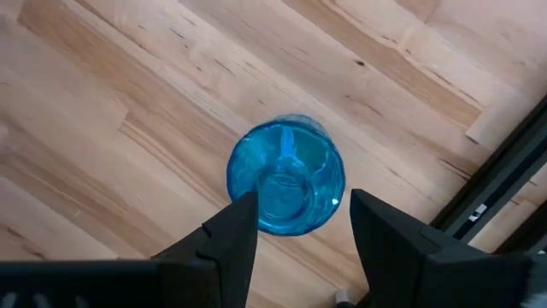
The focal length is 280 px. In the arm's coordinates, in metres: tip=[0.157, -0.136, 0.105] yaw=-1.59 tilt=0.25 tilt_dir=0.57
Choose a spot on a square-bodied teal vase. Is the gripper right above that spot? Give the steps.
Square-bodied teal vase: at (285, 166)
Going straight down, the gripper lands at: (307, 191)
Offset right in the image: about -0.010 m
Offset up in the image: about 0.011 m
Image right, in the arm's axes = (cos(yaw), sin(yaw)) = (cos(-1.59), sin(-1.59)) = (-0.019, -1.000)
Image up, in the arm's axes = (-sin(yaw), cos(yaw)) = (1.000, -0.019)
Move = offset right * image right + offset up * image up = -0.010 * (-0.019, -1.000) + 0.011 * (1.000, -0.019) = (0.011, 0.010) m
Goal = tip + move = (0.157, -0.136) + (0.011, 0.010) = (0.168, -0.126) m
Length of the move = sqrt(0.011^2 + 0.010^2) = 0.015 m
Lined up (within 0.02 m)? 0.015 < 0.02, so yes
